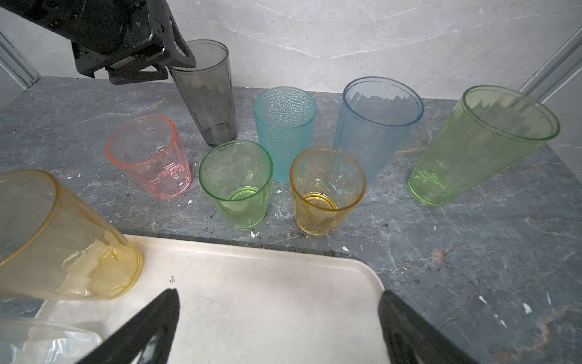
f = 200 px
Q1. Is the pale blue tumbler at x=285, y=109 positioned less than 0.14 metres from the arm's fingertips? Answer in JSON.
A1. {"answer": false}

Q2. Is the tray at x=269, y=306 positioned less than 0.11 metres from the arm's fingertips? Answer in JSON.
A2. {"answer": false}

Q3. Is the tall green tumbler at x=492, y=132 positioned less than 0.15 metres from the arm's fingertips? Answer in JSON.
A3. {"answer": false}

